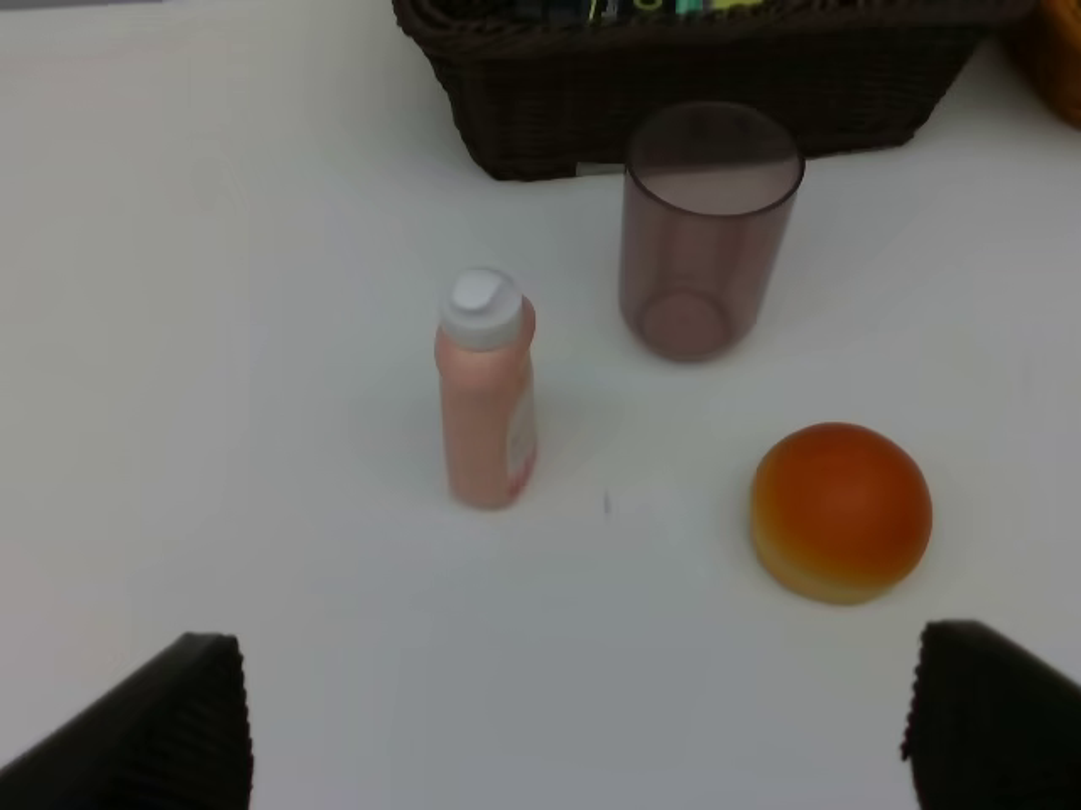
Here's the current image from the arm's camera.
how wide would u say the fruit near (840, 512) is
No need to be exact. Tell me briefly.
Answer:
Edge to edge, the fruit near (840, 512) spans 7 cm.
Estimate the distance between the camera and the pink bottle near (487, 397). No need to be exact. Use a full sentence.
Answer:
In camera coordinates, the pink bottle near (487, 397) has a depth of 35 cm.
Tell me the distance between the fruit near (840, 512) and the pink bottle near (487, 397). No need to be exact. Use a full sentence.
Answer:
The estimated distance from the pink bottle near (487, 397) to the fruit near (840, 512) is 13 cm.
